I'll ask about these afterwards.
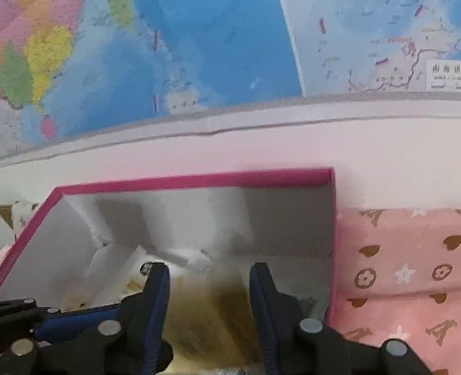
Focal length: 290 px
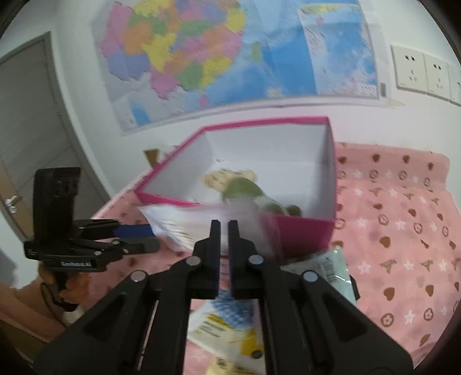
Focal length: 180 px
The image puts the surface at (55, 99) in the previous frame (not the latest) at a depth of 9.9 inches.
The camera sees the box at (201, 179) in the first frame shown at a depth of 8.8 inches.
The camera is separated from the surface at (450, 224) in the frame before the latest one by 7.5 inches.
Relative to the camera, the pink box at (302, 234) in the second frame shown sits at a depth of 5.7 inches.
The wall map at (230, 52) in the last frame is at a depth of 12.0 inches.
